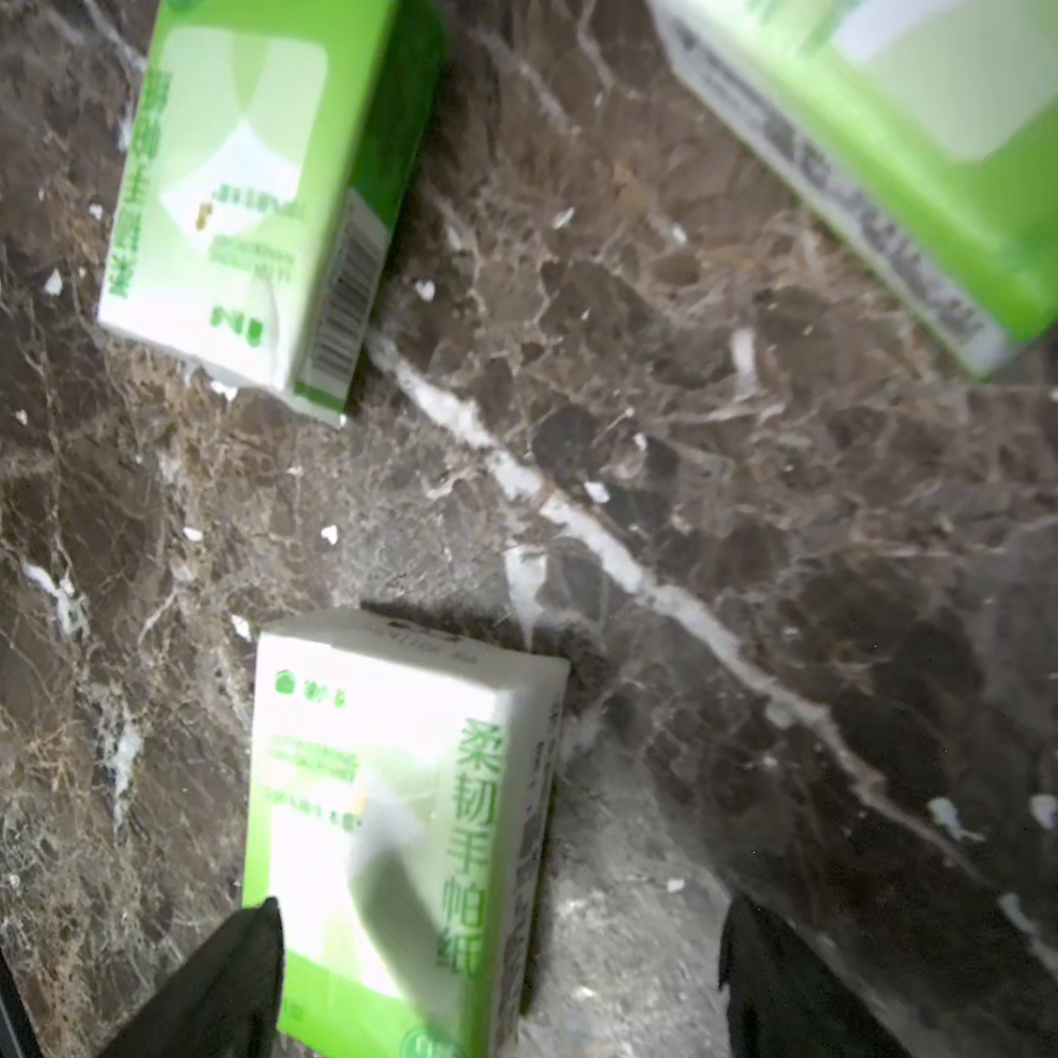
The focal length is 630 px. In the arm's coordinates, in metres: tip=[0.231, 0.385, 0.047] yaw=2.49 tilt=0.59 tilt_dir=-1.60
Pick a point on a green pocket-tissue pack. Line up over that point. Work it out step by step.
Green pocket-tissue pack: at (391, 824)
Spot straight below the gripper: (524, 894)
Offset right in the image ≈ -0.022 m
Offset up in the image ≈ 0.011 m
Image right, in the arm's axes = (cos(yaw), sin(yaw)) = (cos(2.49), sin(2.49)) = (-0.795, 0.606)
Image up, in the arm's axes = (-sin(yaw), cos(yaw)) = (-0.606, -0.795)
Move = offset right · image right + offset up · image up = -0.022 · (-0.795, 0.606) + 0.011 · (-0.606, -0.795) = (0.011, -0.022) m
Target = tip + move = (0.231, 0.385) + (0.011, -0.022) = (0.242, 0.363) m
Length of the move = √(0.011² + (-0.022)²) = 0.025 m
Lined up to begin with (within 0.02 m)? 0.025 ≥ 0.02, so no
